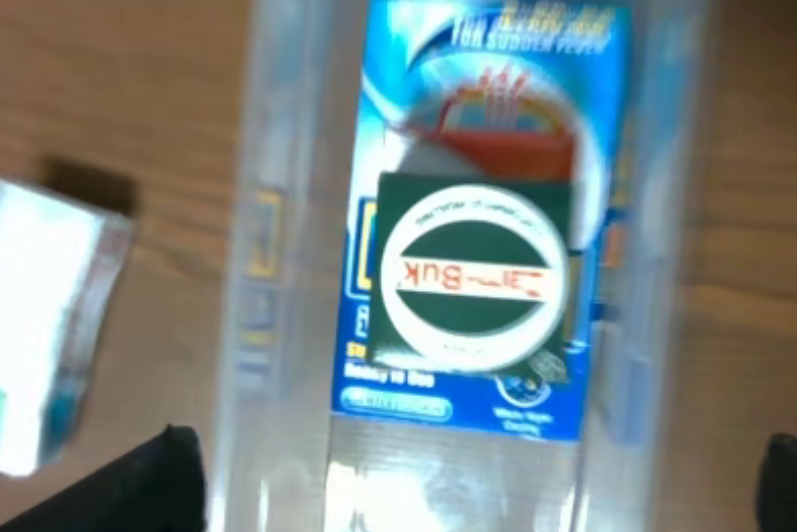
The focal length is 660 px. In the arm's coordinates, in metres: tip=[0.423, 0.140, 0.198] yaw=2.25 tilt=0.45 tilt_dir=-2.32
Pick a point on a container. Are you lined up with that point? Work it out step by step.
Container: pixel (378, 516)
Where the gripper would land: (505, 359)
Error right in the image ≈ -0.062 m
Error up in the image ≈ -0.089 m
Image right, in the arm's axes = (cos(yaw), sin(yaw)) = (cos(2.25), sin(2.25)) = (-0.628, 0.778)
Image up, in the arm's axes = (-sin(yaw), cos(yaw)) = (-0.778, -0.628)
Move = error right × image right + error up × image up = -0.062 × (-0.628, 0.778) + (-0.089) × (-0.778, -0.628) = (0.108, 0.008) m
Target = tip + move = (0.423, 0.140) + (0.108, 0.008) = (0.531, 0.148) m
Distance to move = √(0.108² + 0.008²) = 0.108 m
Lined up (within 0.02 m)? 0.108 ≥ 0.02, so no
